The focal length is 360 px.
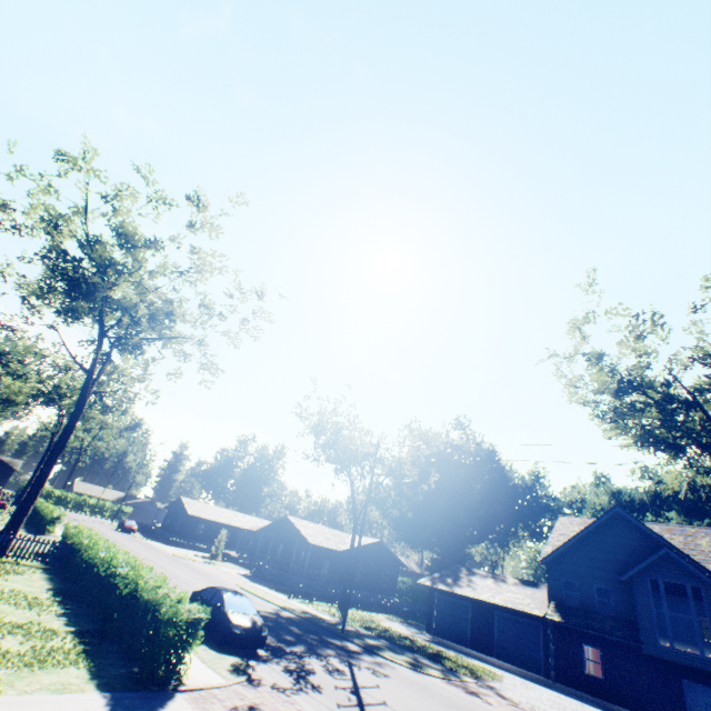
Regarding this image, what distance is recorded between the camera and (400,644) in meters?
22.3

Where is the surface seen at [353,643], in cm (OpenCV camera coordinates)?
(-9, 1616, 1992)

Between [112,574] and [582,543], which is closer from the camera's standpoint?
[112,574]

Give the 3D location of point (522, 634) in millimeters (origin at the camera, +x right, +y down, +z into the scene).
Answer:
(12155, 20312, 25844)

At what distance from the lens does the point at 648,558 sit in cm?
2200

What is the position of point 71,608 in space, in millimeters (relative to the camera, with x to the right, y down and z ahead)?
(-11191, 9964, 14016)

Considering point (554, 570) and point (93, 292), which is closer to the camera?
point (93, 292)

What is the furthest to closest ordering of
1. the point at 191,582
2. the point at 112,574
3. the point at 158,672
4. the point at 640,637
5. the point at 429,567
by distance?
the point at 429,567
the point at 191,582
the point at 640,637
the point at 112,574
the point at 158,672

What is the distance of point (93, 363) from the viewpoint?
23.2 metres

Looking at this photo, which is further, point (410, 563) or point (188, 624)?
point (410, 563)

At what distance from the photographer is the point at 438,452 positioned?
2418 inches

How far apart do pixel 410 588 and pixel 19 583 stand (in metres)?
51.1

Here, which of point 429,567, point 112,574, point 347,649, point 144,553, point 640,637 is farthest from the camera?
point 429,567

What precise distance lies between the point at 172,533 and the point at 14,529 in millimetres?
43501

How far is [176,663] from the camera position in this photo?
31.7 ft

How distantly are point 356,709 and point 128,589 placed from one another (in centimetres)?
873

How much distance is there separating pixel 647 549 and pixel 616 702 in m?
9.01

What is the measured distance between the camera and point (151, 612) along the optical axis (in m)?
11.1

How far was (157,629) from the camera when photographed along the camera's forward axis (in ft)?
33.3

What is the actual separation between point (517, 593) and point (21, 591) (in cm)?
3135

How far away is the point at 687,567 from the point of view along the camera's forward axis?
21.1 metres

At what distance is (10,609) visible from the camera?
12.3 metres

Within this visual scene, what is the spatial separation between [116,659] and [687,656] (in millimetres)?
27807
